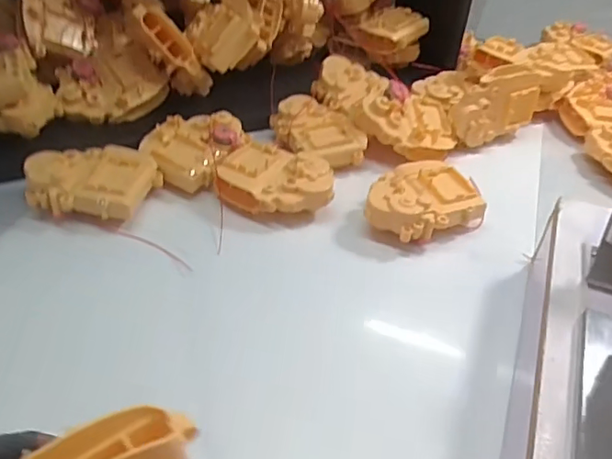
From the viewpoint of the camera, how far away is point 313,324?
0.38m

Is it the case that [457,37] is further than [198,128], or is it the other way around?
[457,37]

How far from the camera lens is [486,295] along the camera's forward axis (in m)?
0.40

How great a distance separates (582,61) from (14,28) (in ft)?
2.08

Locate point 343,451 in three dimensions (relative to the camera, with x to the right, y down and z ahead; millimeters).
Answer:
(21, 127, 312)

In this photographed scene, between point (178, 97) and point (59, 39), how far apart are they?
0.396ft

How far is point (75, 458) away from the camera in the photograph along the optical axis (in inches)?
7.49

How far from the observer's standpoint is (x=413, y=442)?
1.026ft

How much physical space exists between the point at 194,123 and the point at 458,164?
0.844 ft

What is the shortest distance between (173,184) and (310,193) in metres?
0.12

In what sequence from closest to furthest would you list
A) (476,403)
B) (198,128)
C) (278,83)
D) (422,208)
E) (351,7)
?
(476,403) < (422,208) < (198,128) < (351,7) < (278,83)

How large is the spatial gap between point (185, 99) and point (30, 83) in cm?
14.2

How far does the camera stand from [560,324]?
30.0 cm

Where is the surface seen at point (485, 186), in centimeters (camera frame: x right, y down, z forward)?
(16.9, -4.0, 51.1)

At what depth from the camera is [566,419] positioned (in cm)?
25.6

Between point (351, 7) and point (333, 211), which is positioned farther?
point (351, 7)

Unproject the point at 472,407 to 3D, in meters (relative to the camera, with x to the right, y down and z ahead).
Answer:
(0.100, 0.107, 0.328)

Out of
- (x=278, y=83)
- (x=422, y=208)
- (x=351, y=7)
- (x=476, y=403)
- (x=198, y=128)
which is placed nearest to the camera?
(x=476, y=403)

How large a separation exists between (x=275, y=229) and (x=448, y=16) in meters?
0.33

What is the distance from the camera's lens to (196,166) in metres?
0.46

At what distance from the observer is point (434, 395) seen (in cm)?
33.5

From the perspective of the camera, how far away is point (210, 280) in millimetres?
399
